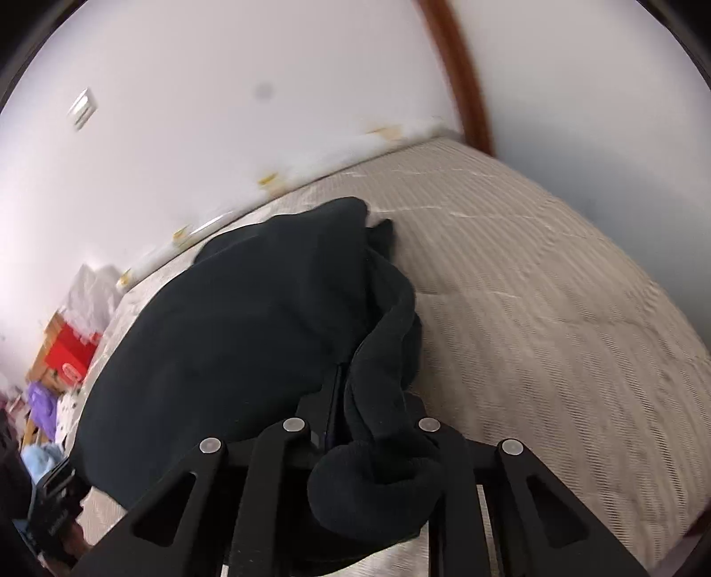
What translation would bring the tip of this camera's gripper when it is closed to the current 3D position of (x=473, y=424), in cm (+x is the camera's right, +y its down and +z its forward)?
(6.9, 4.1, 2.5)

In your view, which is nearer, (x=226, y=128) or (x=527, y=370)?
(x=527, y=370)

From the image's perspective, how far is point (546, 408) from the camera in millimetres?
141

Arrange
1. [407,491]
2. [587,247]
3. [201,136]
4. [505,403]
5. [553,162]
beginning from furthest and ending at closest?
[201,136], [553,162], [587,247], [505,403], [407,491]

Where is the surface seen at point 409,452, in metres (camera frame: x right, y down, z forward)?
(0.013, 0.041, 0.068)

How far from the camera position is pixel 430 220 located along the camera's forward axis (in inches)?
12.06

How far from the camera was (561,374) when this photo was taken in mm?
150

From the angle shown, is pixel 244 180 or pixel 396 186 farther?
pixel 244 180

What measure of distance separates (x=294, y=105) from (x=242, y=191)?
214 millimetres

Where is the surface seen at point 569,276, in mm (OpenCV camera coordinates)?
(179, -21, 192)

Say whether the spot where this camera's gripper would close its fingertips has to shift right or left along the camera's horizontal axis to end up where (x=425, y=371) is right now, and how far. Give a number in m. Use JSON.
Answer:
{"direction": "right", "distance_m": 0.044}

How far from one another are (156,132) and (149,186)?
0.13 metres

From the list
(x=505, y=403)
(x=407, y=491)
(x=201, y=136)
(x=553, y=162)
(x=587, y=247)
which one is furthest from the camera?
(x=201, y=136)

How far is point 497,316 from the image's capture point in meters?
0.20

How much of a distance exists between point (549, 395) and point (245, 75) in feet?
2.13

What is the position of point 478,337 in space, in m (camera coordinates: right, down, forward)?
(0.087, 0.027, 0.195)

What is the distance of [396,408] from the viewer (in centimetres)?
7.9

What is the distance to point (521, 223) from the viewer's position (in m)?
0.25

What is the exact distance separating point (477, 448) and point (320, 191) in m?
0.48

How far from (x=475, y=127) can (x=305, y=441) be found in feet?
2.07

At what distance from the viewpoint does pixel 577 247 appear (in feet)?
0.67

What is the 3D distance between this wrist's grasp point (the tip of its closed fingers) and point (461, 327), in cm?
10.8

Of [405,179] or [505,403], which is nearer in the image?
[505,403]

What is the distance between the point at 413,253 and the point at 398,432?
9.06 inches

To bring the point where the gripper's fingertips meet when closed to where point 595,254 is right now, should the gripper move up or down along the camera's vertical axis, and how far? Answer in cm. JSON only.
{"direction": "up", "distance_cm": 8.0}

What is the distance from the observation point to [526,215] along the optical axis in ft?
0.84

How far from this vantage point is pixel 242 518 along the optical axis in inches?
1.64
